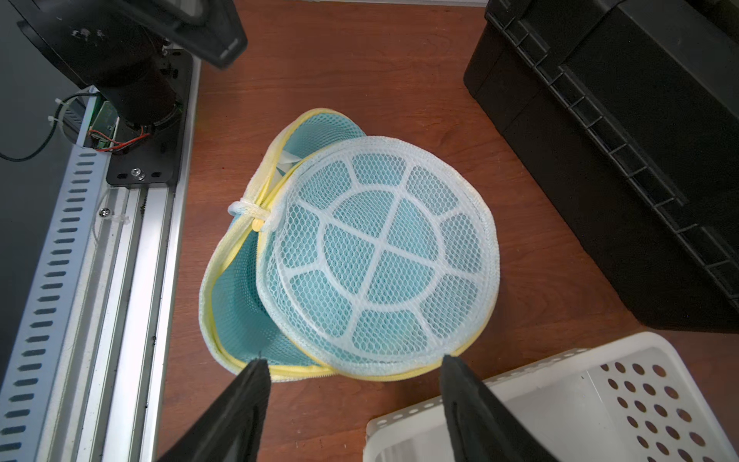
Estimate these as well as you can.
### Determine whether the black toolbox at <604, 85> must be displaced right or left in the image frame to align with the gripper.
Left.

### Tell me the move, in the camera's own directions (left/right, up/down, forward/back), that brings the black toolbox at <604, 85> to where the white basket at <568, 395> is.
2.4cm to the left / 28.4cm down / 1.3cm forward.

